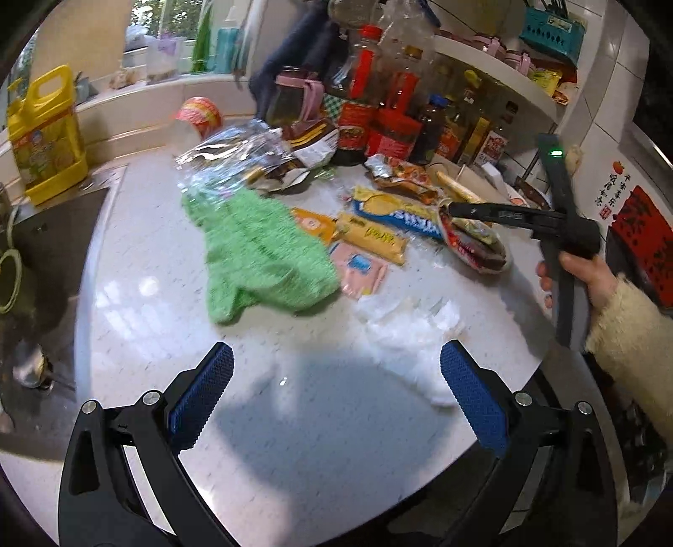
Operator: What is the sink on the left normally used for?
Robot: It is normally used for washing dishes, food or hands with water.
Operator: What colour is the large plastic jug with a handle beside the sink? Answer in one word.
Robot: Yellow
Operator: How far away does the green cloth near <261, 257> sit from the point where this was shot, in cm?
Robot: 22.1 centimetres
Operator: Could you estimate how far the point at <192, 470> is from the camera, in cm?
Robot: 11.4 centimetres
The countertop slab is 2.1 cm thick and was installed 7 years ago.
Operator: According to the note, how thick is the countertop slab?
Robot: The countertop slab is 2.1 cm thick.
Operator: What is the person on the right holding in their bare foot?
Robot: It's held in a hand, not a foot.
